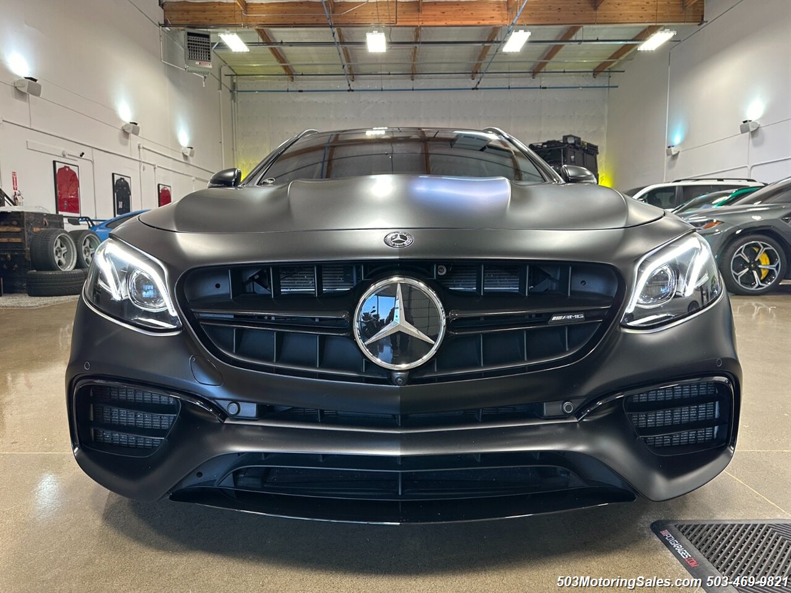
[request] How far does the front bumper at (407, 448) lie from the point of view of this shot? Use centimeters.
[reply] 159.8cm
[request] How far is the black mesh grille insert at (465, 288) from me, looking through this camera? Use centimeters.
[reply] 175.9cm
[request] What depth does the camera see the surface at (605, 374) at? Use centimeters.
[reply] 167.7cm
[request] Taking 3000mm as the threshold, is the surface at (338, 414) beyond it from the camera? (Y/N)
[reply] N
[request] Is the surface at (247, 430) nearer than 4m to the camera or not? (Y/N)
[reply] Y
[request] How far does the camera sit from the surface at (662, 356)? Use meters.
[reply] 1.698m
